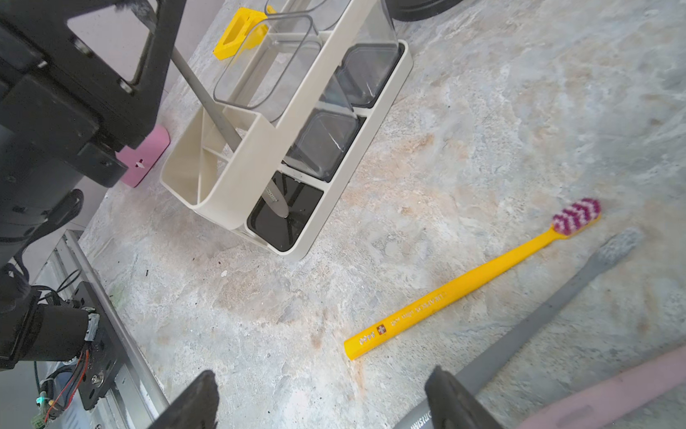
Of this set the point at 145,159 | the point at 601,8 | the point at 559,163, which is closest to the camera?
the point at 559,163

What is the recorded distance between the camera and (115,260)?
16.89 inches

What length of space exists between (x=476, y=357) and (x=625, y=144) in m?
0.158

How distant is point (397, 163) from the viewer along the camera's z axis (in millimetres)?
260

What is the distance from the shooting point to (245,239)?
0.306m

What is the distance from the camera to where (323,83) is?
0.209 m

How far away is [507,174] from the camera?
21.6 cm

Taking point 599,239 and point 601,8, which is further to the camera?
point 601,8

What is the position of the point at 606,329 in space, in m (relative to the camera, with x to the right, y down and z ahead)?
(0.143, 0.058, 0.162)

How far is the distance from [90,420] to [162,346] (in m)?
0.129

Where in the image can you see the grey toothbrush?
(204, 96)

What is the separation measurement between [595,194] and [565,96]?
0.248 ft

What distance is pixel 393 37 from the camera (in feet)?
0.890

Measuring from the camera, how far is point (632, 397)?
147 mm

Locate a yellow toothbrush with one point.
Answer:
(455, 296)

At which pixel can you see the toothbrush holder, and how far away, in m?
(264,144), 0.187 m

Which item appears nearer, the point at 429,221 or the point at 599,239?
the point at 599,239

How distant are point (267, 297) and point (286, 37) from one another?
0.216 meters

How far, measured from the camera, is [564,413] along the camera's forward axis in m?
0.153

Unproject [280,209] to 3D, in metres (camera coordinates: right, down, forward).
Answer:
(-0.060, -0.003, 0.257)
